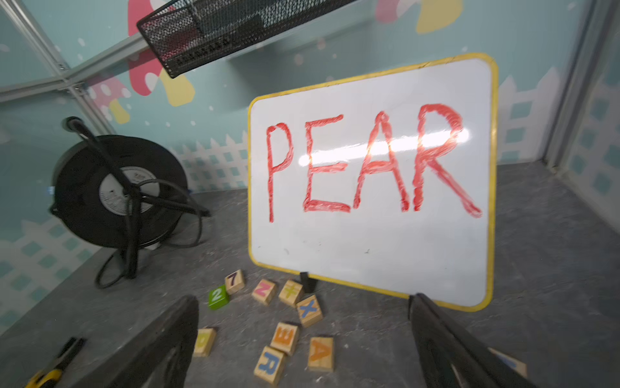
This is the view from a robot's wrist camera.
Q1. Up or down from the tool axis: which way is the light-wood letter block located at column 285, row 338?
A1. Down

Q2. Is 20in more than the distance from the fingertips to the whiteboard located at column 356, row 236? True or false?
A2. True

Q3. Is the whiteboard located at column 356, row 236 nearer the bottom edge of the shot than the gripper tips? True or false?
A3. False

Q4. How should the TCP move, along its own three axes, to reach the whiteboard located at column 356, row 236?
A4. 2.8in right, 4.3in down and 7.4in forward

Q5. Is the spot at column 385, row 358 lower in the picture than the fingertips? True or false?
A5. True

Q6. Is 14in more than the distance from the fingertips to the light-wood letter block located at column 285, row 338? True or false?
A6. True

